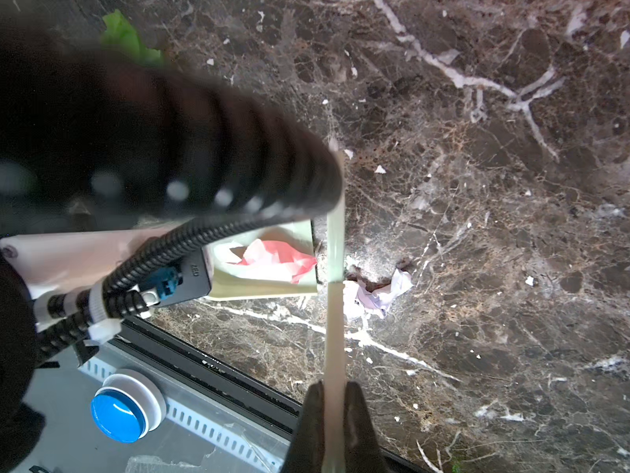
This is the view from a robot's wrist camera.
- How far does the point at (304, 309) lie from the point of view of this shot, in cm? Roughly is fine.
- The point at (304, 309) sits about 27 cm away.
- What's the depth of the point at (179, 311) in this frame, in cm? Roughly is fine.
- Roughly 31 cm from the viewpoint.
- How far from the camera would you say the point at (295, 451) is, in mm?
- 63 mm or so.
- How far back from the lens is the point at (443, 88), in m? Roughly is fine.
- 0.19 m, roughly.
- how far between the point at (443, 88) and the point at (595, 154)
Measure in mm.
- About 113 mm apart.
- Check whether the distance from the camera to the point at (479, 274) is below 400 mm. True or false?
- true
